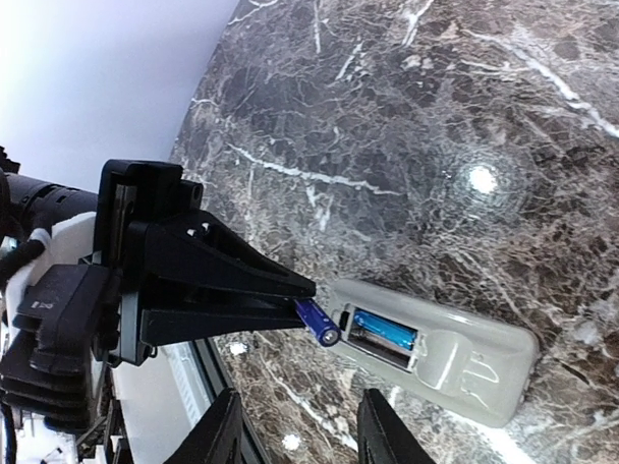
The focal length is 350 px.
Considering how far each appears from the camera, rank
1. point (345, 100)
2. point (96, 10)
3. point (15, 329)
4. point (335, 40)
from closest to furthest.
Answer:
point (15, 329), point (345, 100), point (335, 40), point (96, 10)

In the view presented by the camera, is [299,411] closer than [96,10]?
Yes

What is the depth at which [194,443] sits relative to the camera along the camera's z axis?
6.4 cm

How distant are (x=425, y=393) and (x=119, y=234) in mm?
162

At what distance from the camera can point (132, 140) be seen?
2.047 feet

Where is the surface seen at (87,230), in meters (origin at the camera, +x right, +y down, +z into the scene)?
(-0.098, 0.000, 0.132)

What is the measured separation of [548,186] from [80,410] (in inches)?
7.90

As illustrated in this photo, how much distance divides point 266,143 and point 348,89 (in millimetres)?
119

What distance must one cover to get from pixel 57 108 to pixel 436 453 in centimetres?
74.7

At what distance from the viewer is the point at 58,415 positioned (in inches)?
2.46

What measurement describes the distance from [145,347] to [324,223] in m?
0.16

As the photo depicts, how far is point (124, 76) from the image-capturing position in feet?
1.81

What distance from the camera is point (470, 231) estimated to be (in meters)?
0.17

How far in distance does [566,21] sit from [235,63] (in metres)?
0.45

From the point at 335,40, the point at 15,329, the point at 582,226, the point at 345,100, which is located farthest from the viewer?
the point at 335,40

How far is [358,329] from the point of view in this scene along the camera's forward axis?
197mm

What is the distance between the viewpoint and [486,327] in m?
0.14

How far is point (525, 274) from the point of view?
14.7cm

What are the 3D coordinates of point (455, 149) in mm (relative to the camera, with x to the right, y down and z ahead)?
(86, -48, 188)

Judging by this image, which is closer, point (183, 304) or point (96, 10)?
point (183, 304)

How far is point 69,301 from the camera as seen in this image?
0.07 metres

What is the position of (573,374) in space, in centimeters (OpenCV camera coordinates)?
(12.0, 6.5, 11.8)
